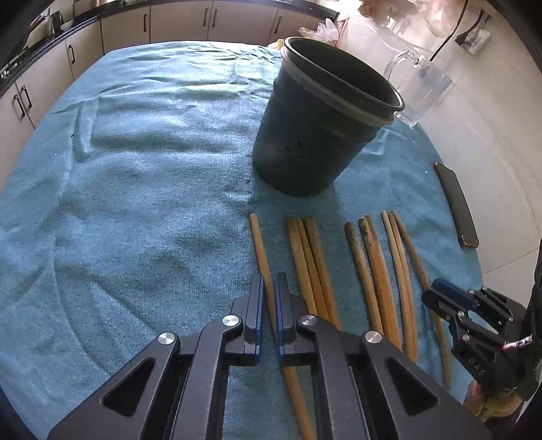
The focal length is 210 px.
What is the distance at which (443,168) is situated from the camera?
0.278 metres

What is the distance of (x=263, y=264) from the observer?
13.3cm

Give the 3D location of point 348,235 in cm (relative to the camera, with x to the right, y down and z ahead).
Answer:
(6.5, 0.8, 16.3)

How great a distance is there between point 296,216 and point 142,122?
0.566 ft

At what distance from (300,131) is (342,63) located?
74mm

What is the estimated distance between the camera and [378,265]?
155 millimetres

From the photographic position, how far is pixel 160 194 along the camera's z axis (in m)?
0.135

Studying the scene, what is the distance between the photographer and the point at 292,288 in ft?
0.441

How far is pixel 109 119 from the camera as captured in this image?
149 mm

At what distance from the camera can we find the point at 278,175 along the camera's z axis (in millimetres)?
150

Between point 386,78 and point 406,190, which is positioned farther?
point 386,78

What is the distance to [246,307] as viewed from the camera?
90 mm

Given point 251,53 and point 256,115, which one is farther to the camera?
point 251,53

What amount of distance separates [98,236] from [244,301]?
11.3 cm

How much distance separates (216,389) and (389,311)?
15.0cm

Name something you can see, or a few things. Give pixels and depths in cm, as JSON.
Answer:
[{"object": "dark holder", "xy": [315, 135], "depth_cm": 10.8}, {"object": "desk", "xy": [136, 190], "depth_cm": 13.1}]

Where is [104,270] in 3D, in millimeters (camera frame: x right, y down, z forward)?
(-108, 30, 103)

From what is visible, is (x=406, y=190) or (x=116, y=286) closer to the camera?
(x=116, y=286)
